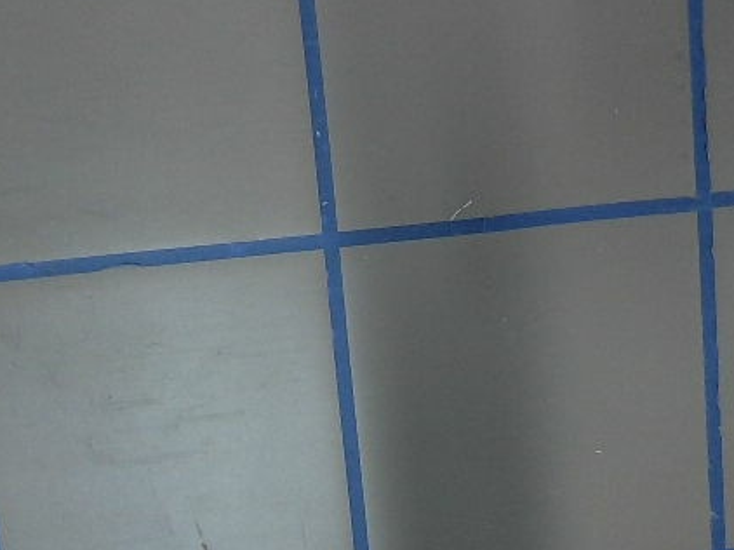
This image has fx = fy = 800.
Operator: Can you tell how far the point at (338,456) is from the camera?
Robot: Estimated at 52.2 cm.
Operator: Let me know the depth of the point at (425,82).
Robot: It's about 51.3 cm away.
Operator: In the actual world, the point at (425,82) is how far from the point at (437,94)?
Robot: My estimate is 1.1 cm.
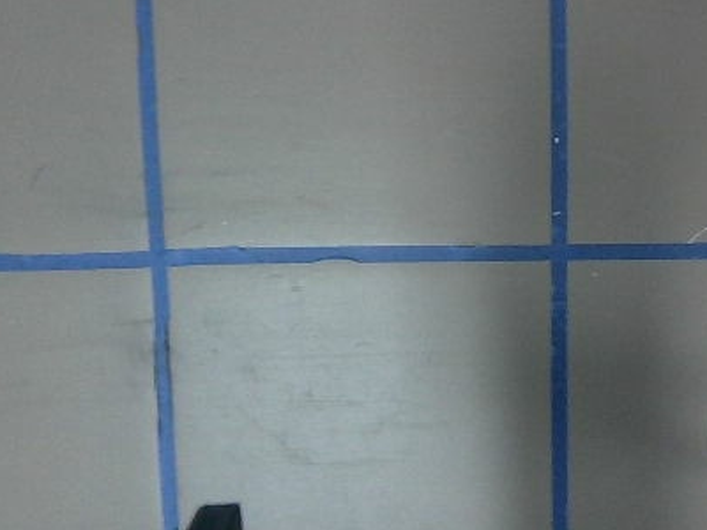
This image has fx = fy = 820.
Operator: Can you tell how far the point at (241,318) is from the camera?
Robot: Estimated at 50.7 cm.
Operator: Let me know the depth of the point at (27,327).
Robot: It's about 52.1 cm away.
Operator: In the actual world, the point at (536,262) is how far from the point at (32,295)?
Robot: My estimate is 30.6 cm.
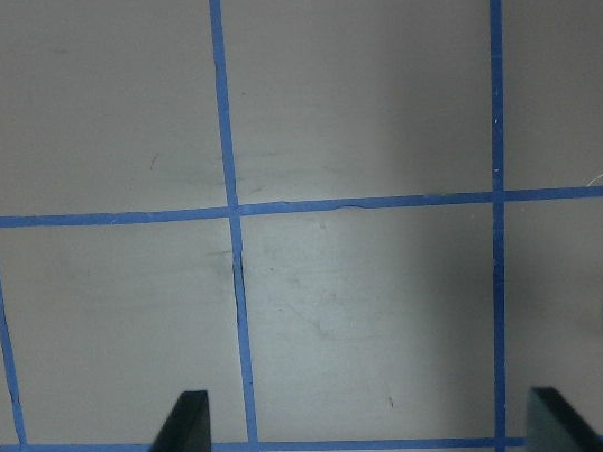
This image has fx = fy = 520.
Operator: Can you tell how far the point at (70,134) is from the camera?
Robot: Estimated at 49.1 cm.
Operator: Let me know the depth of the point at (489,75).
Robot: It's about 44.0 cm away.
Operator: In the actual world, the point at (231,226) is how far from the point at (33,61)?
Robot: My estimate is 23.6 cm.
